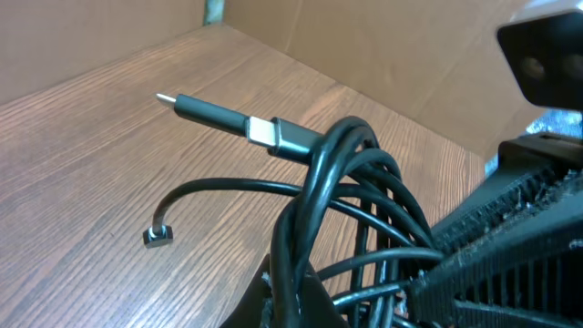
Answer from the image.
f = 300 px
### How far is it from the spot at x=46, y=171 over to the spot at x=372, y=66, in centimeters? Number only.
67.2

### What's the spatial distance between the spot at x=424, y=307 and the spot at x=493, y=288, in centimeters? Number only.
2.5

### i need the depth for the spot at x=372, y=66
(in centimeters) Number only.
72.6

### What's the z-distance of the spot at x=146, y=127 from the camera, in centimeters? Number only.
49.9

### In this image, is the spot at x=493, y=288 over 20 cm away from the camera? Write 1 for yes and 0 for no.
0

### Estimate the camera's range to the spot at x=203, y=150. (in centimeters) Number only.
49.9

